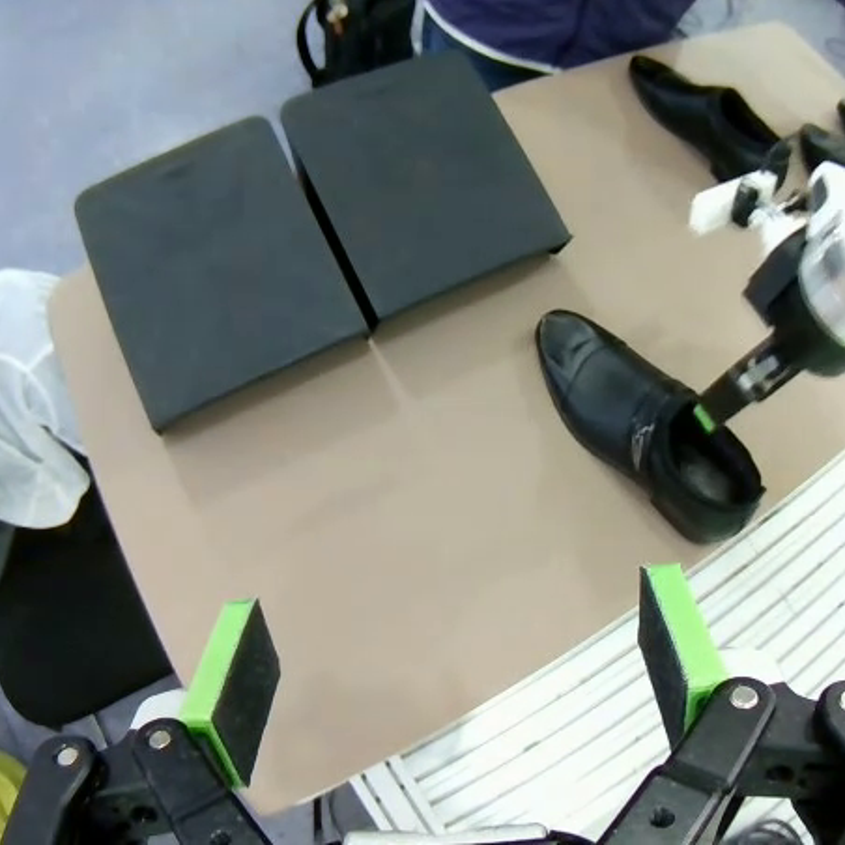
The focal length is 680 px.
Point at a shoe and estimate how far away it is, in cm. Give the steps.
Location: (629, 406)
Endpoints: (606, 462), (679, 382)
Size in the image = sqrt((679 - 606)^2 + (462 - 382)^2) = 108 px
Physical size: about 9.9 cm
Depth = focal length * physical size / size in the image = 680 * 9.9 / 108 = 62.3 cm
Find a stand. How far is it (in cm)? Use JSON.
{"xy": [320, 229], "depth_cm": 63.7}
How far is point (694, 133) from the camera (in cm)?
75.4
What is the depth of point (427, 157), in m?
0.640
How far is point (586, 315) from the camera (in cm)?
69.1
